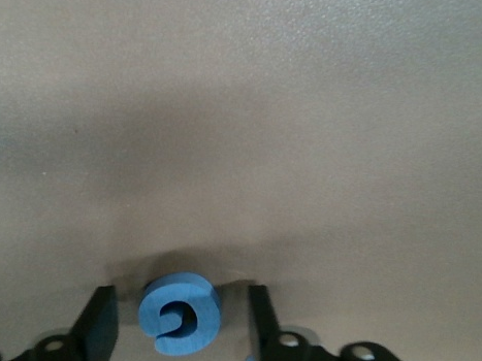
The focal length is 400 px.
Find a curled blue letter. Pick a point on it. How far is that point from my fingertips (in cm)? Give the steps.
Where the fingertips would meet: pixel (181, 304), depth ≈ 16.4 cm
Curled blue letter: pixel (180, 314), depth ≈ 15.8 cm
Ahead = object depth - fingertip depth = 15.8 - 16.4 = -0.6 cm
Right of the fingertips ≈ 0.0 cm
Down from the fingertips ≈ 0.2 cm
Distance = √(ahead² + right² + down²) = √((-0.6)² + 0.0² + 0.2²) = 0.6 cm
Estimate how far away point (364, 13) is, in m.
0.14
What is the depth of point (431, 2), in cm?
13.8
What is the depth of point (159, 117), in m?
0.15
